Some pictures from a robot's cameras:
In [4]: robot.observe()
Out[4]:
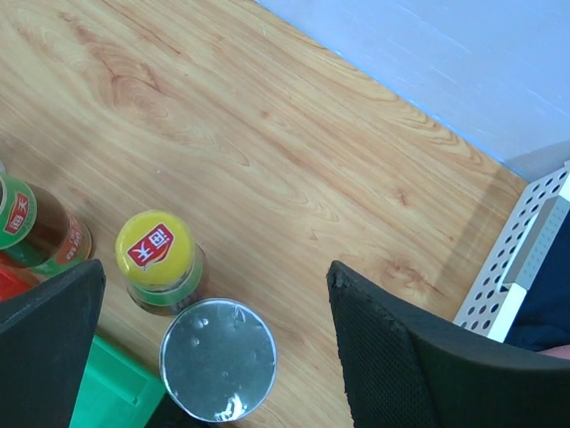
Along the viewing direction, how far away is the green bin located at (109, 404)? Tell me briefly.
Roughly 12.5 inches from the viewpoint.
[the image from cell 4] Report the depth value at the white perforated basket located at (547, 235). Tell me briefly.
13.2 inches from the camera.
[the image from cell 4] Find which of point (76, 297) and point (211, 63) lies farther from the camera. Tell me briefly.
Probably point (211, 63).
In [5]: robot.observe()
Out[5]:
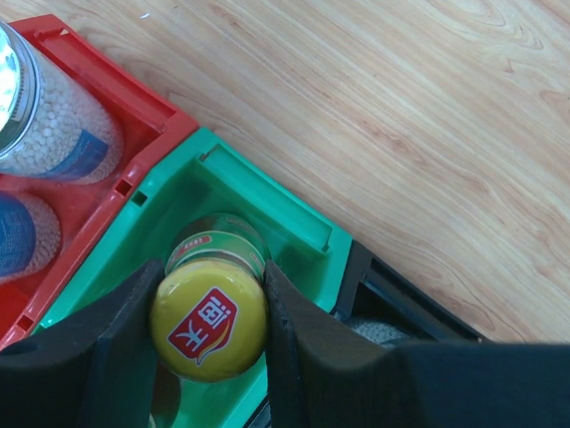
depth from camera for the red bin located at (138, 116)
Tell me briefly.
It's 9.8 inches away.
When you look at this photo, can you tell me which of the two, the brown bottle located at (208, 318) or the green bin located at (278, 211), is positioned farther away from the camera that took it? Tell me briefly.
That's the green bin.
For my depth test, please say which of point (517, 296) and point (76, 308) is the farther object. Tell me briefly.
That would be point (517, 296).
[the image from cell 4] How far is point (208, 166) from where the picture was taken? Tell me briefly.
Point (208, 166) sits about 15.0 inches away.
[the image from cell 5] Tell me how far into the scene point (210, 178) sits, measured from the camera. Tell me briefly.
Around 10.4 inches.
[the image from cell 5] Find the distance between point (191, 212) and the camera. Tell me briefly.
That's 11.7 inches.
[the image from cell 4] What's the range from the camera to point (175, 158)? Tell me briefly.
14.8 inches from the camera.
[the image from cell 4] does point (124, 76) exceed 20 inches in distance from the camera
Nope
